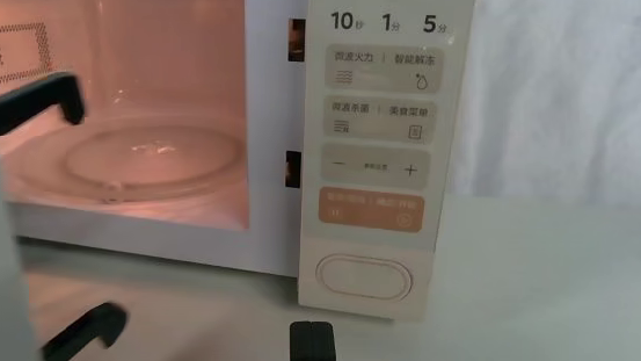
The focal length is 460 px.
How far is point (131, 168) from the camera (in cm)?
41.2
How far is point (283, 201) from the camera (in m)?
0.288
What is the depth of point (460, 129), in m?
0.548
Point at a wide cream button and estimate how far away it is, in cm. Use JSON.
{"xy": [364, 275], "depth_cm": 27.7}
